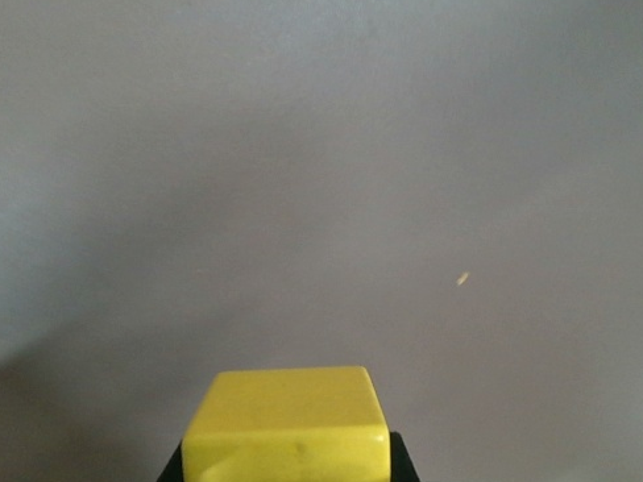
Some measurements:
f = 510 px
Prompt: Point 42,19 — depth?
Response: Roughly 268 millimeters from the viewpoint.

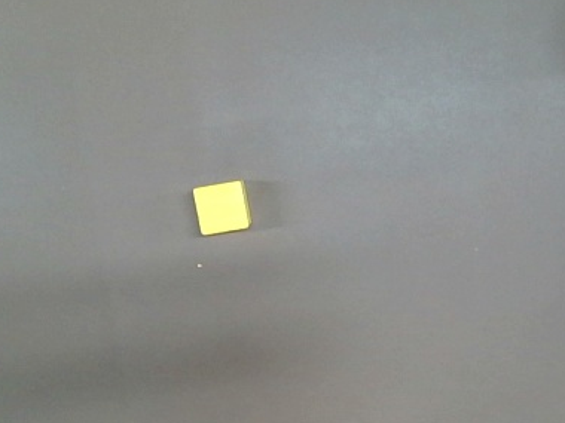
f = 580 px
Prompt: Point 36,269 — depth?
Response: Roughly 666 millimeters from the viewpoint.

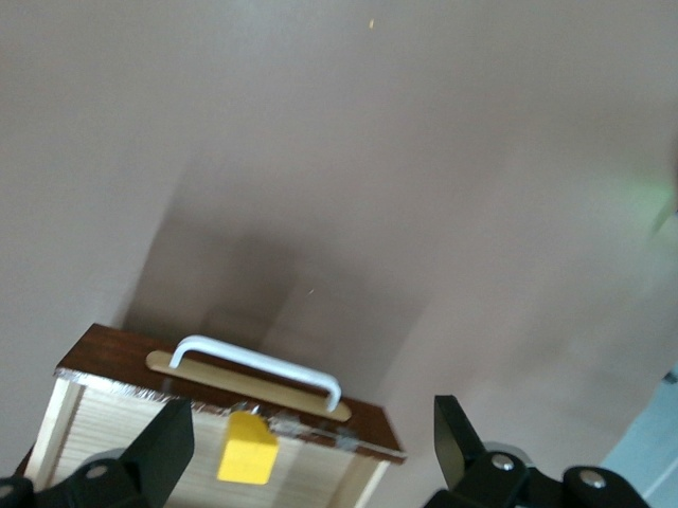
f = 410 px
Prompt: Point 18,193 — depth?
Response: Roughly 434 millimeters from the viewpoint.

